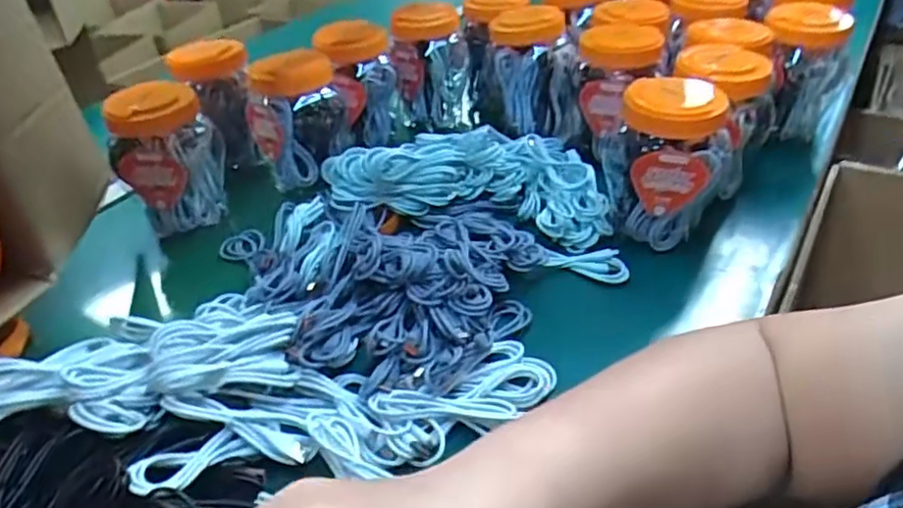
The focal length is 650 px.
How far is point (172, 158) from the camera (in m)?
0.680
